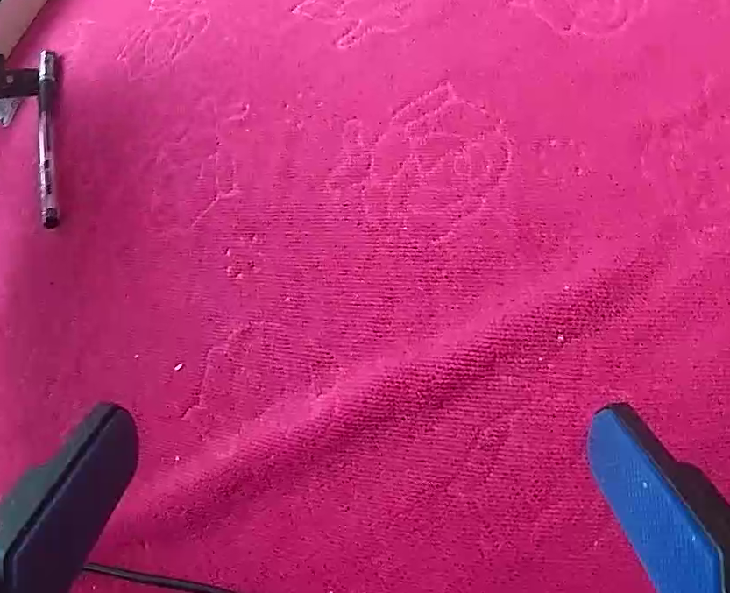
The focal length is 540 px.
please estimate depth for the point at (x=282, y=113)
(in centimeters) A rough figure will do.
Roughly 22cm.
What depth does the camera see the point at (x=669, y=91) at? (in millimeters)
166mm.
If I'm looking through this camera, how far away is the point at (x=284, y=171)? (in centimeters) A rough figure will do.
It's about 21cm away.
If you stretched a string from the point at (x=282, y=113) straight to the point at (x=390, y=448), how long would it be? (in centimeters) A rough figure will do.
Roughly 14cm in a straight line.
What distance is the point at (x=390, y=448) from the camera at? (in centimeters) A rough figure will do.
Close to 17cm.
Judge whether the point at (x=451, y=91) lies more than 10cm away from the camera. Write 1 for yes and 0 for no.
1
